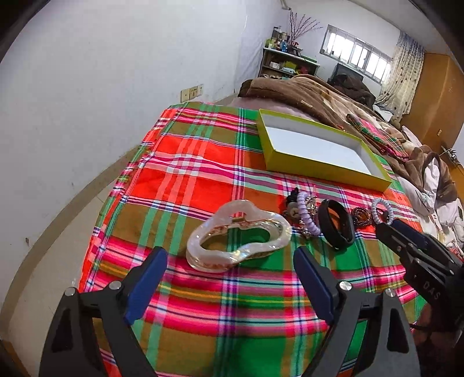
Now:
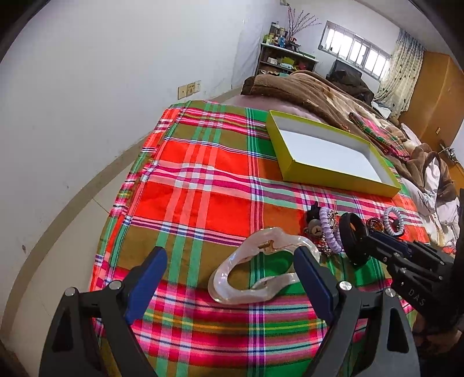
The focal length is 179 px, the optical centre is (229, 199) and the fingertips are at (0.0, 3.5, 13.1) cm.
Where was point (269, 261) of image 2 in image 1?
[247, 237]
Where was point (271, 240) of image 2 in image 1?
[243, 213]
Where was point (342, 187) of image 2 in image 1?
[327, 178]
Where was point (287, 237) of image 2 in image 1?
[259, 212]
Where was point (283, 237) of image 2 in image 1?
[254, 210]
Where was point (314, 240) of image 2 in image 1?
[293, 223]
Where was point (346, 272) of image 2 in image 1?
[326, 255]
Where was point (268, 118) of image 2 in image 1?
[258, 117]
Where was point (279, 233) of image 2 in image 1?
[250, 206]
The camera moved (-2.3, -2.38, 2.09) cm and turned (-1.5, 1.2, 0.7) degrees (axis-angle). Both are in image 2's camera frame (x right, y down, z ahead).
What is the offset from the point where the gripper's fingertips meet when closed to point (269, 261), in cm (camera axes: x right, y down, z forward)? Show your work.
Same point in image 1: (247, 237)
Lens distortion: too large to triangulate
Estimated depth ≈ 15.4 cm
Right of the camera ≈ 3.7 cm
Down from the camera ≈ 5.6 cm
Offset = (right, down, depth) - fingertips = (3.7, 5.6, 15.4) - (0.0, 3.5, 13.1) = (3.7, 2.1, 2.3) cm
Between the fingers? no
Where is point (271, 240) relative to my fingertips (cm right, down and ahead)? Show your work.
Same point in image 1: (243, 213)
Lens distortion: small
Without the rotation = (243, 213) rotated by (1.5, -1.2, -0.7) degrees = (239, 208)
Shift in x = 239 - 271 = -32 px
Pixels from centre = 239 - 229 = 10 px
Depth = (focal length · move right - pixels from centre · move ahead) / shift = (179 · (-2.3) - 10 · 2.09) / (-32) = (-411.7 - 20.9) / (-32) = -432.6 / (-32) = 13.5 cm
Right of the camera ≈ 3.3 cm
Down from the camera ≈ 3.2 cm
Offset = (right, down, depth) - fingertips = (3.3, 3.2, 13.5) - (0.0, 3.5, 13.1) = (3.3, -0.3, 0.4) cm
Between the fingers? maybe
